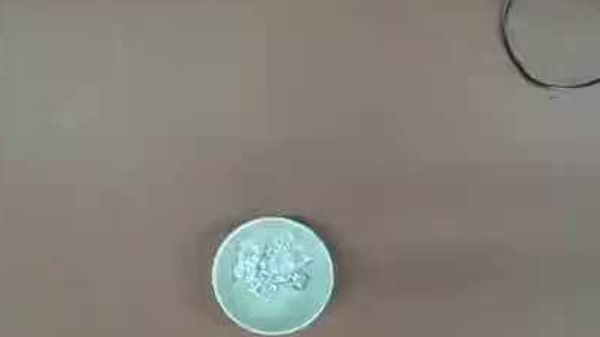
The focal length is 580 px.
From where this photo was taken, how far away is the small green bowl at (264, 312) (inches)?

The small green bowl at (264, 312) sits about 23.7 in away.

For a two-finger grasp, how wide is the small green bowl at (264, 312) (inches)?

About 4.8 in across.

